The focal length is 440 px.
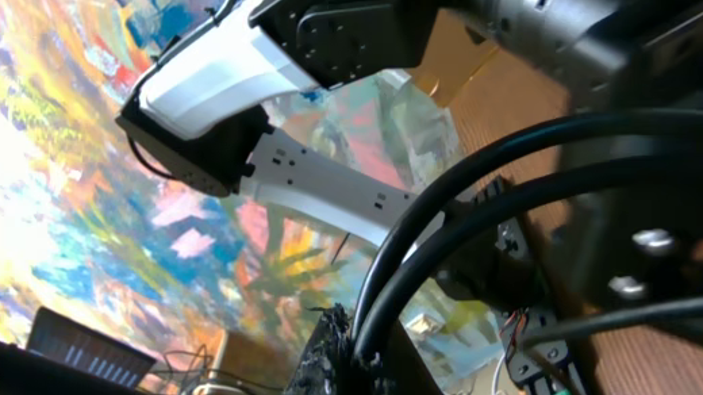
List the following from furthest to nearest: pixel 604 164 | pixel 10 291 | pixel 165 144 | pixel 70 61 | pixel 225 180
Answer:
pixel 10 291, pixel 70 61, pixel 225 180, pixel 165 144, pixel 604 164

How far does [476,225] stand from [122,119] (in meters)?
0.320

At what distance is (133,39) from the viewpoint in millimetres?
929

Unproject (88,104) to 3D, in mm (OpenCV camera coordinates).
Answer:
(-627, -221, 1025)

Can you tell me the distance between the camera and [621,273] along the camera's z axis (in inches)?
4.25

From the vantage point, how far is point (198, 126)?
12.74 inches

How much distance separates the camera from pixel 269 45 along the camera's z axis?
0.219 metres

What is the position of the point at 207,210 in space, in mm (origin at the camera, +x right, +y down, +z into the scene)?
(-397, 35, 1204)

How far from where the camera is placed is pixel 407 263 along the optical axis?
0.286ft

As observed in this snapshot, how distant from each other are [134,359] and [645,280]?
150.1cm

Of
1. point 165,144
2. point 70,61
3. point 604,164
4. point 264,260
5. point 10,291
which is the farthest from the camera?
point 10,291

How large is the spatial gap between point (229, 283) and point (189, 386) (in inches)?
15.23

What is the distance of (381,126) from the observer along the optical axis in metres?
1.024

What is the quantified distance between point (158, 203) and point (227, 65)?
1.057 meters

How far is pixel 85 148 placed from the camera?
109.7cm

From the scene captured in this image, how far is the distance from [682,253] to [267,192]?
34.4 centimetres

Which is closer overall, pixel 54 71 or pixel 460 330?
pixel 54 71

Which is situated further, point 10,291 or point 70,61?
point 10,291

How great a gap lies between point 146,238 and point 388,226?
3.523 ft

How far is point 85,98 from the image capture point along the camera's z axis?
101.3 cm

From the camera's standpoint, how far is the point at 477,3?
6.70 inches

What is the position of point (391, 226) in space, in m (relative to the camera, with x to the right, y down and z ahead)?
(0.037, 0.027, 0.415)

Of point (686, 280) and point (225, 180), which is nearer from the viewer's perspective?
point (686, 280)
